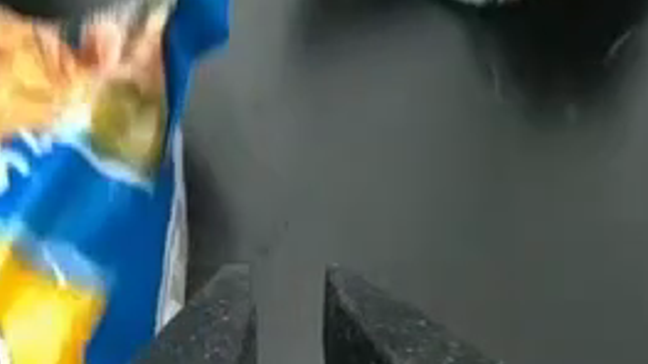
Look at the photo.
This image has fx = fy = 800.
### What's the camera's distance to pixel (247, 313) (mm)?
89 millimeters

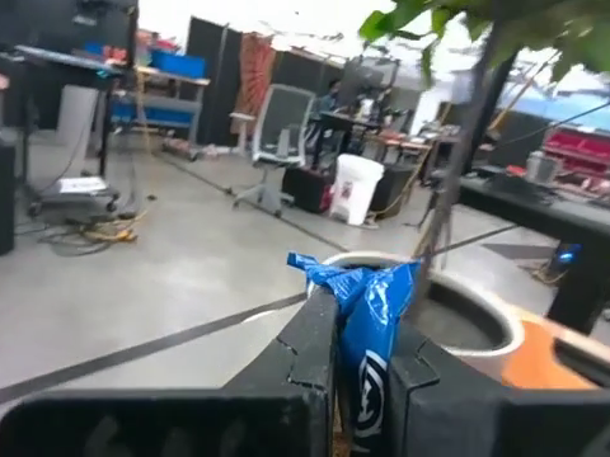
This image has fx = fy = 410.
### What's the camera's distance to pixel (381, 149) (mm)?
4514 millimeters

